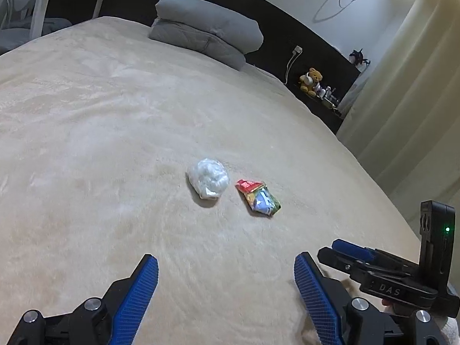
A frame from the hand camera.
For the white wad at (x=208, y=183), the width is 2 in.
